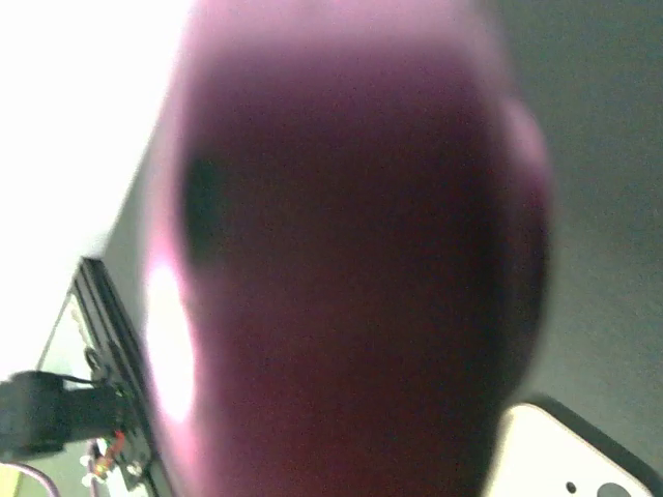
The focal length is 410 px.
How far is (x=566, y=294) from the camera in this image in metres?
0.227

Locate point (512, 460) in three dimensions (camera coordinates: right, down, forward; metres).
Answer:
(0.105, 0.119, 0.227)

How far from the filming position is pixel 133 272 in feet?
1.912

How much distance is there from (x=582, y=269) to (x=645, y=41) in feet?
0.429

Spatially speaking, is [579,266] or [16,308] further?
[16,308]

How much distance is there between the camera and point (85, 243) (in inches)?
26.84

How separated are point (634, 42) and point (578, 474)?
0.237 metres

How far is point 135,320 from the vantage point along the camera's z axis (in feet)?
1.817

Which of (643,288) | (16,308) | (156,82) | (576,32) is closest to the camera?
(643,288)

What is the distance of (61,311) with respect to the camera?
735 mm

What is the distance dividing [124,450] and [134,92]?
0.493 meters

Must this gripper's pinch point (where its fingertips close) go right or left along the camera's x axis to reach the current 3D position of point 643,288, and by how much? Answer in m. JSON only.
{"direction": "right", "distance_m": 0.159}

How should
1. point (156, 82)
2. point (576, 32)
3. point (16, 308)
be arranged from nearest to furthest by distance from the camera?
point (576, 32) → point (156, 82) → point (16, 308)

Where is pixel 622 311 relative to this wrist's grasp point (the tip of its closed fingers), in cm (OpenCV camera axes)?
(15.1, -0.1, 11.3)

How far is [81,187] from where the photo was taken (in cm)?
62.5

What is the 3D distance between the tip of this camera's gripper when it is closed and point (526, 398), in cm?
18.2

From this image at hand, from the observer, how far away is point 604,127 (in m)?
0.228

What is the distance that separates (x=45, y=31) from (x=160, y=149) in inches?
7.51

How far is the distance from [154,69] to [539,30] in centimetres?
53.1

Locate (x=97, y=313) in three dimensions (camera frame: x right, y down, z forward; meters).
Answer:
(-0.360, 0.099, 0.631)

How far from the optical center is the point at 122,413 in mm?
503

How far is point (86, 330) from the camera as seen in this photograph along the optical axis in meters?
0.653

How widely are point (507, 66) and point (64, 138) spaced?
58.5 centimetres

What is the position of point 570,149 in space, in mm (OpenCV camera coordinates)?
(144, -59, 238)

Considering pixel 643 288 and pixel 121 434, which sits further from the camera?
pixel 121 434

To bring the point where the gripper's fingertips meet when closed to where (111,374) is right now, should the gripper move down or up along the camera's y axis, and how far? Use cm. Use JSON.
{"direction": "down", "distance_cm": 13.5}

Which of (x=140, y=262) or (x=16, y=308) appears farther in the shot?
(x=16, y=308)
